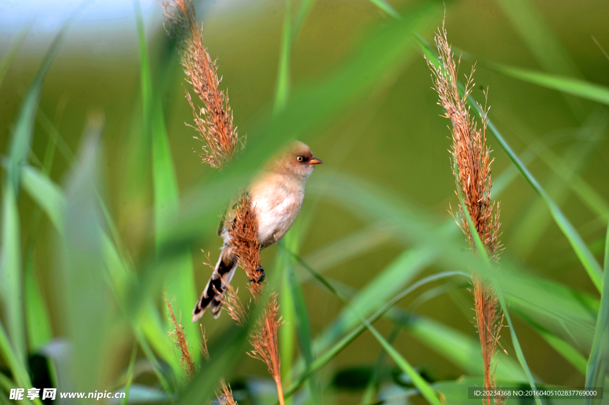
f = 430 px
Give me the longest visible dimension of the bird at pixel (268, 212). 0.170 m.
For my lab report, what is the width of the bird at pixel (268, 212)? 0.048 m.
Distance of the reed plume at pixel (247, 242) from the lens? 0.261 m.
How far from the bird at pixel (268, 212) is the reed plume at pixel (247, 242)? 0.075 m.
